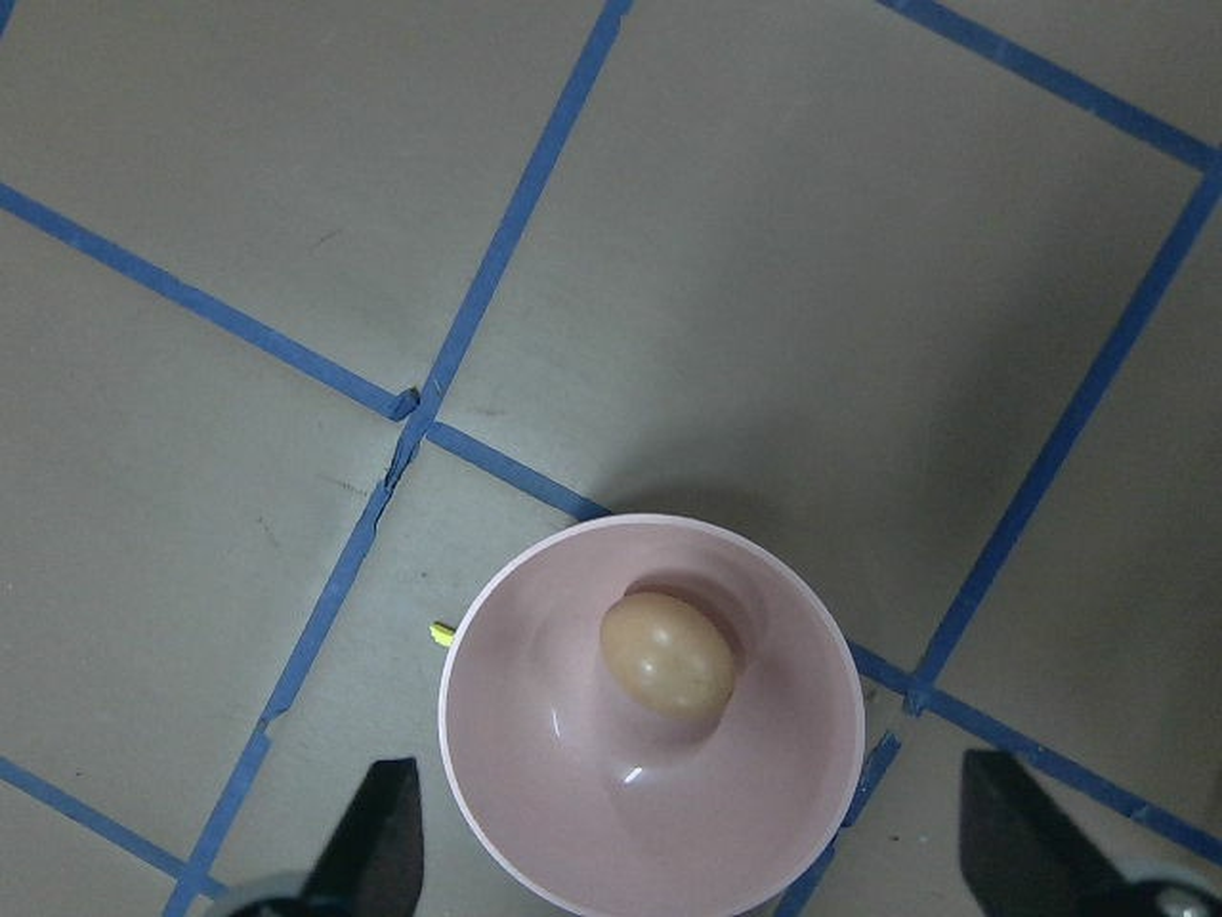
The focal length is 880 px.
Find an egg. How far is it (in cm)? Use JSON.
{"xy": [669, 658], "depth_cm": 33.8}
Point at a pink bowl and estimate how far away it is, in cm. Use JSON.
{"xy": [621, 810], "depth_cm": 36.2}
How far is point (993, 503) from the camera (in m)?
0.355
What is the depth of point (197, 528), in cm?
38.3
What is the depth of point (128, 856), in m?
0.401
